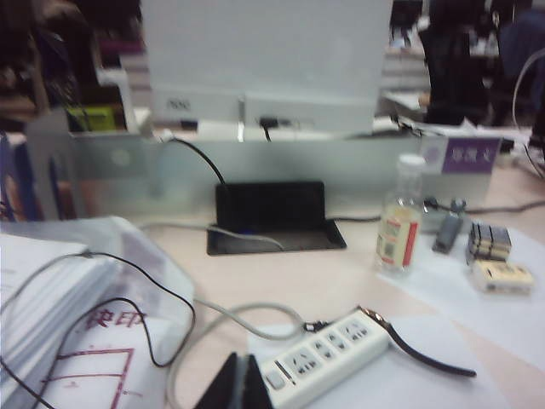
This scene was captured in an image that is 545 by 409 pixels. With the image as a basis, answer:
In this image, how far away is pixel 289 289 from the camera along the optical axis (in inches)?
24.56

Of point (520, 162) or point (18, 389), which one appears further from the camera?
point (520, 162)

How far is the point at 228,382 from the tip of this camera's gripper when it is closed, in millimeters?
11

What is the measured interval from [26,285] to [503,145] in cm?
119.2

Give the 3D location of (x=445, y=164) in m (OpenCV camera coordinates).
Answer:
(0.359, -0.090, 0.840)

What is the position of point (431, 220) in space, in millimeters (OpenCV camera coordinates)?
(324, 31, 828)

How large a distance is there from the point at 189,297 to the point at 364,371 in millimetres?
253

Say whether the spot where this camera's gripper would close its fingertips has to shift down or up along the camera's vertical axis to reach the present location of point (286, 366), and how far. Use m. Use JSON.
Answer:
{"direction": "down", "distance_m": 0.148}

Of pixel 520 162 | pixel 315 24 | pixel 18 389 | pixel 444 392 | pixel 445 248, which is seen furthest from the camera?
pixel 520 162

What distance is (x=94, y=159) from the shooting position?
73.7 centimetres

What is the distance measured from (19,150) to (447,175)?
0.82 m

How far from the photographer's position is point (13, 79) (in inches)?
129.00

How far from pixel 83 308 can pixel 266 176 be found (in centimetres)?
42.8

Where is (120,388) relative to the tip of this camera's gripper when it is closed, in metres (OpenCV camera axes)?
(-0.162, 0.158, 0.323)

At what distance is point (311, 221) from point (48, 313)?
49.5 centimetres

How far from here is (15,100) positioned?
334.9 centimetres

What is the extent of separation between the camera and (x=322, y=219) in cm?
80.9

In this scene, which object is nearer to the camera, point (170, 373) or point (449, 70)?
point (170, 373)

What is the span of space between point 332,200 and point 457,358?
42.2cm

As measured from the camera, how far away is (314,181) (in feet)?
2.66

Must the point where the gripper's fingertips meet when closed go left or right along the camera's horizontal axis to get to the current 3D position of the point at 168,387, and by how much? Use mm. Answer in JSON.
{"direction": "left", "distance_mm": 121}

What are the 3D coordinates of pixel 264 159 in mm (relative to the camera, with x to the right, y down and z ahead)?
(-31, -93, 786)

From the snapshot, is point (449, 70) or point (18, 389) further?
point (449, 70)

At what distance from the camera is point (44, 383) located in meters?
0.42

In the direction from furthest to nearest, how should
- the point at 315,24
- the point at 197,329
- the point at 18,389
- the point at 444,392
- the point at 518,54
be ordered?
the point at 518,54
the point at 315,24
the point at 197,329
the point at 444,392
the point at 18,389

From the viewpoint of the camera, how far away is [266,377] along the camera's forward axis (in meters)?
0.43

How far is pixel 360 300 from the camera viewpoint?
60.6 centimetres
